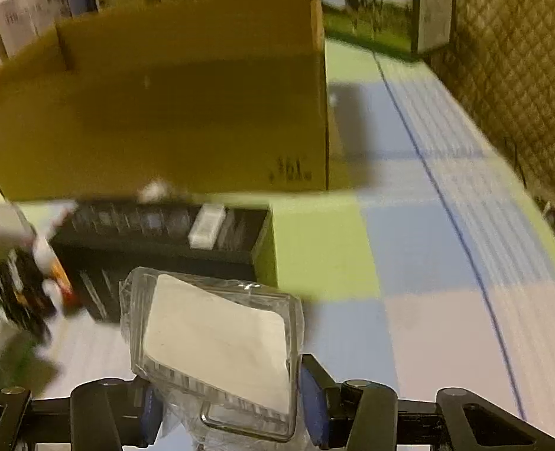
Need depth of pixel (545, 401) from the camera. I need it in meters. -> approx. 0.217 m
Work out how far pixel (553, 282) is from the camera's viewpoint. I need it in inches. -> approx. 11.2 in
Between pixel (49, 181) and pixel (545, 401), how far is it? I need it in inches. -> approx. 17.3 in
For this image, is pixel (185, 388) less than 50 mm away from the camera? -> no
